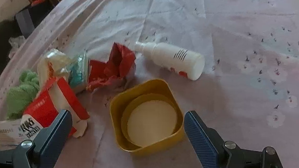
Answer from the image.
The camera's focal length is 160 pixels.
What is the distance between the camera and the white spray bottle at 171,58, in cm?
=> 16.5 cm.
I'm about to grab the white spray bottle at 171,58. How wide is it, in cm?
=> 2.7 cm.
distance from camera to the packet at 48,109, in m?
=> 0.162 m.
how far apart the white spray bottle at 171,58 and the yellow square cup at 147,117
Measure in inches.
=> 2.6 in.
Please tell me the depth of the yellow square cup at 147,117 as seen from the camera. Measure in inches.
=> 6.0 in.
